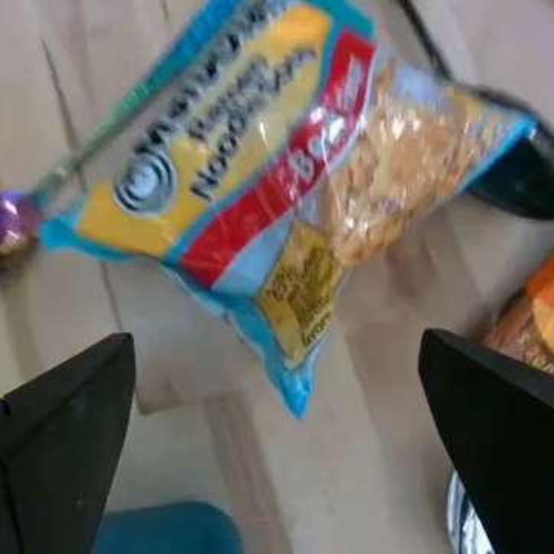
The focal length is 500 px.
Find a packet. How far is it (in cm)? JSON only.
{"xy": [308, 143], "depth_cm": 15.5}
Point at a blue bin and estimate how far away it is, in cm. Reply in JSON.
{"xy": [188, 528], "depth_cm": 18.5}
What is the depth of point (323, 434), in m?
0.20
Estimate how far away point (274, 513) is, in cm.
19.6
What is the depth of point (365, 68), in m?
0.17
